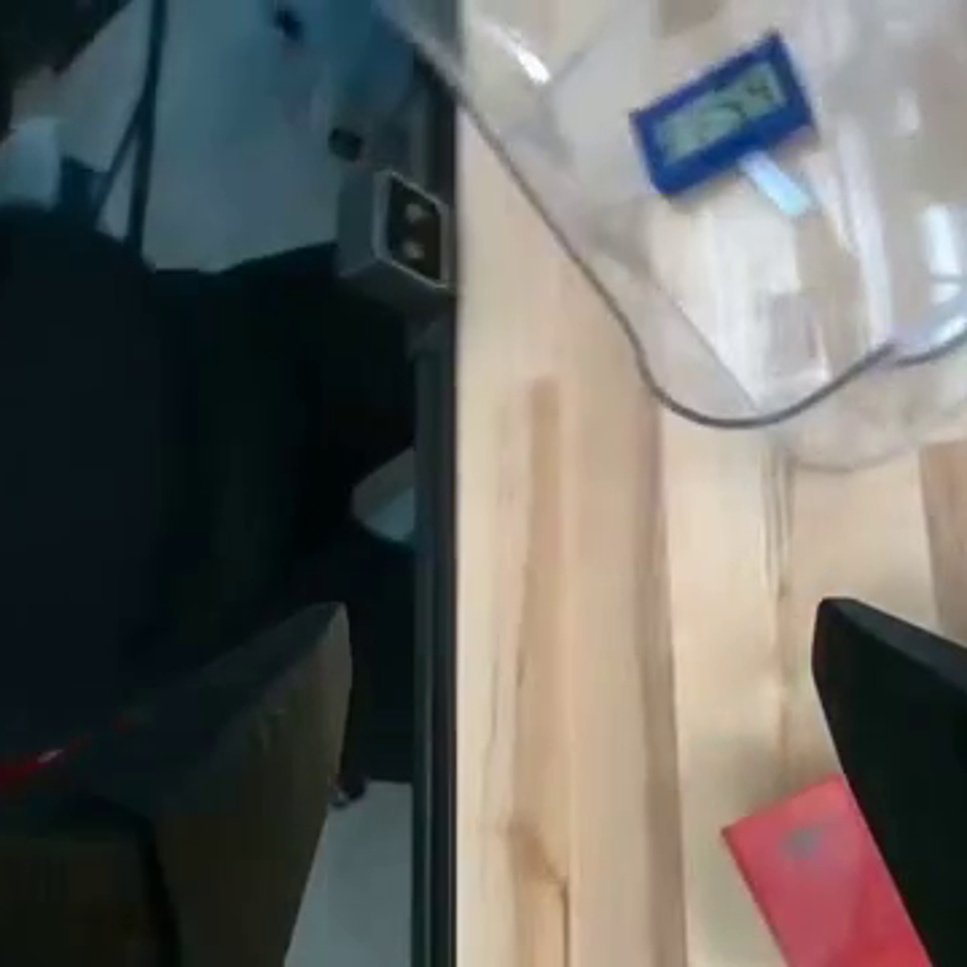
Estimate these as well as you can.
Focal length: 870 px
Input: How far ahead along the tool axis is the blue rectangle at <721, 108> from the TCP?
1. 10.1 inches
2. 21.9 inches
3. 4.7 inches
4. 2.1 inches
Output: 1
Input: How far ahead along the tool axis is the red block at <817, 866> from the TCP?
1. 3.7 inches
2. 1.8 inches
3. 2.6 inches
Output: 1
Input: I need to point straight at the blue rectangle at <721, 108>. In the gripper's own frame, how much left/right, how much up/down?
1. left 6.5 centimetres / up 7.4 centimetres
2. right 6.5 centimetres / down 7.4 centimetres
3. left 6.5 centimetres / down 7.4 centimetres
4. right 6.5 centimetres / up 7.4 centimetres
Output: 4
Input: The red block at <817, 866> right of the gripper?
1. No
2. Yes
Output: 2
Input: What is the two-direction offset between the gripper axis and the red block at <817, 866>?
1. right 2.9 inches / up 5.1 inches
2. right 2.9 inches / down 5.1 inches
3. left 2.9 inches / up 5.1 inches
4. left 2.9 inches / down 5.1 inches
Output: 2
